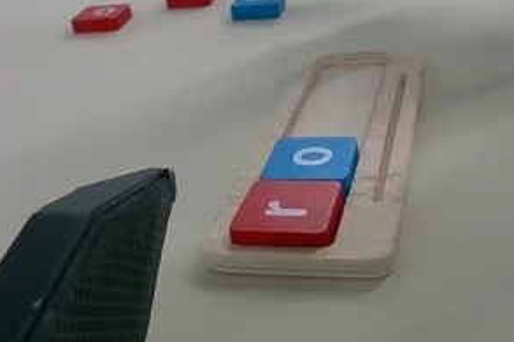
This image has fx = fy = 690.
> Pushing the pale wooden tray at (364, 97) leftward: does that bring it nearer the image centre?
yes
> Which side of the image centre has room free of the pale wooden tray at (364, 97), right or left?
left
